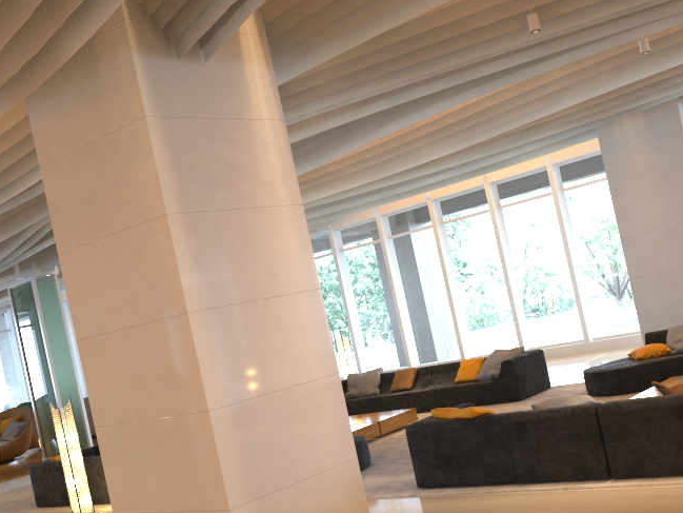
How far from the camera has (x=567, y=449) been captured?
707 cm

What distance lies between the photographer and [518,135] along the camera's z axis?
13.4 meters

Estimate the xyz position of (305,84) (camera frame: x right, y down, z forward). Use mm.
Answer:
(-313, -1510, 8311)

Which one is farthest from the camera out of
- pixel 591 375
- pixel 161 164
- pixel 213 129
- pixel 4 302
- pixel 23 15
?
pixel 4 302

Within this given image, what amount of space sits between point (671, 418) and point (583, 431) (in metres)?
0.71

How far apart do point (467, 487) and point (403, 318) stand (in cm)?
1180

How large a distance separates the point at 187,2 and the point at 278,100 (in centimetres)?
126

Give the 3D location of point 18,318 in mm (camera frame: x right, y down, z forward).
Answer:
(-5720, 1107, 16717)

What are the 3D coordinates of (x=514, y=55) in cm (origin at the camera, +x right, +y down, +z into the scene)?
(154, -179, 836)

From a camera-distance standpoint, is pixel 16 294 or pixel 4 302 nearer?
pixel 16 294

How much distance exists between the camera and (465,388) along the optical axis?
12797mm

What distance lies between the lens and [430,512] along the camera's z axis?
720 cm

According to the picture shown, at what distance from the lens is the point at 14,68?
19.7 ft

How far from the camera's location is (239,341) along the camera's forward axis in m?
6.09

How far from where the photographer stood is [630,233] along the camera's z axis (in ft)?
44.2

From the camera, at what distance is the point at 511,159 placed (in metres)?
15.7

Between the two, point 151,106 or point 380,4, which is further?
point 380,4

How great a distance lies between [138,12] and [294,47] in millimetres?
1366

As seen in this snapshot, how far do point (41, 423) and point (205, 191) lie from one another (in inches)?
466

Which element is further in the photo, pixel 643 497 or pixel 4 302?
pixel 4 302

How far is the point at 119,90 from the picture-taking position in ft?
19.8

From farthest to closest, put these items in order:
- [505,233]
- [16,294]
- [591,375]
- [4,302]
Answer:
1. [4,302]
2. [505,233]
3. [16,294]
4. [591,375]

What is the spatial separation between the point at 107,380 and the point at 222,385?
100cm
